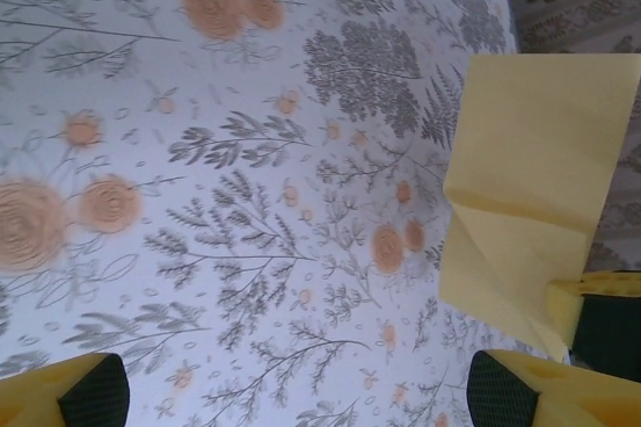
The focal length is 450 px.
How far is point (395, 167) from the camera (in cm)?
38.5
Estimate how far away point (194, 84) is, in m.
0.265
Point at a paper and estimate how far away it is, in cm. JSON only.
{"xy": [544, 118], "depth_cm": 27.4}
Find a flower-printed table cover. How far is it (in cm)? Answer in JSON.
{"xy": [183, 131], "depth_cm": 25.6}
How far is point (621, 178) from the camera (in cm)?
60.2
